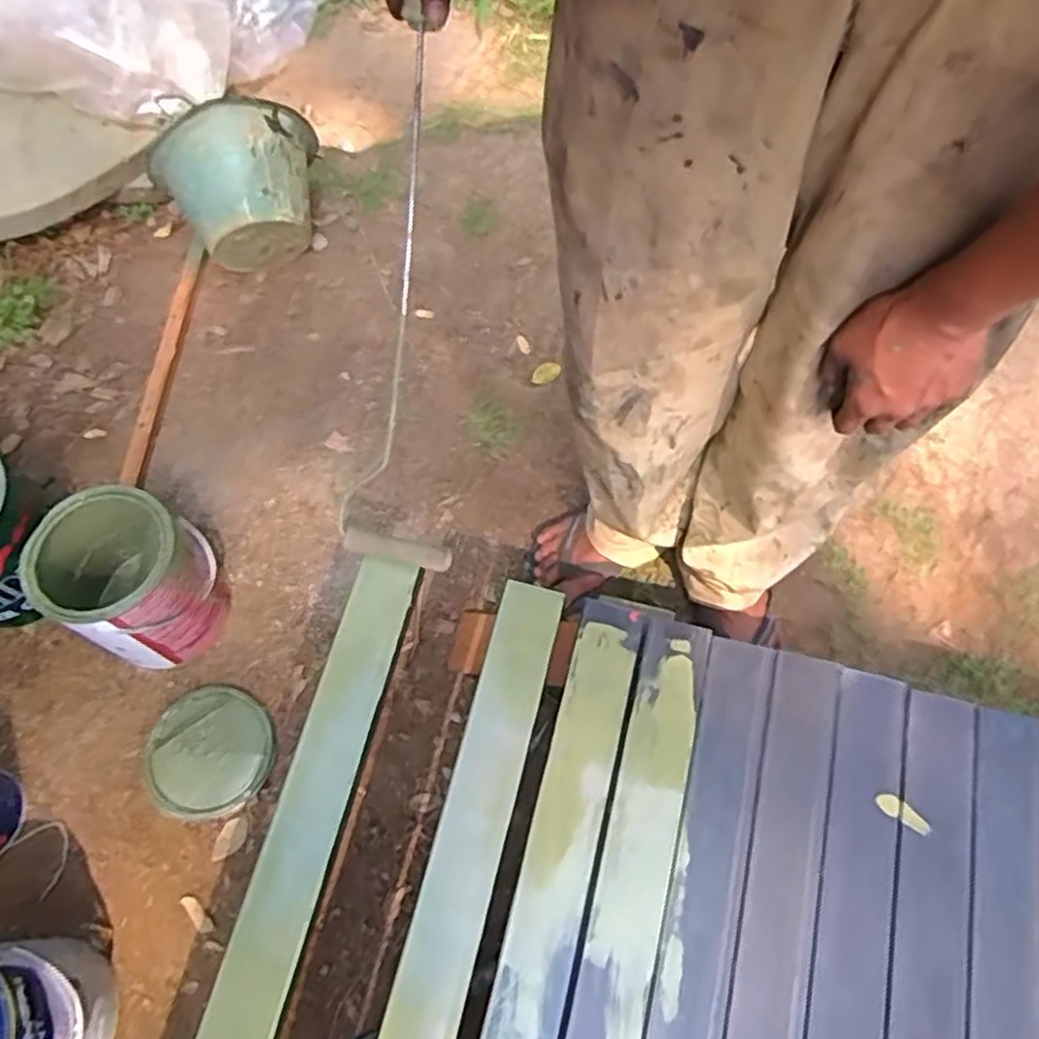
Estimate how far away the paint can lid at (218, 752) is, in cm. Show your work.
Edge pixels: (209, 684), (209, 820)
Real size ≈ 16.8 cm
Size in pixels = 820 − 684 = 136 px
Focal length ≈ 770 px
Depth = focal length × real size / size in pixels = 770 × 16.8 / 136 = 95.1 cm
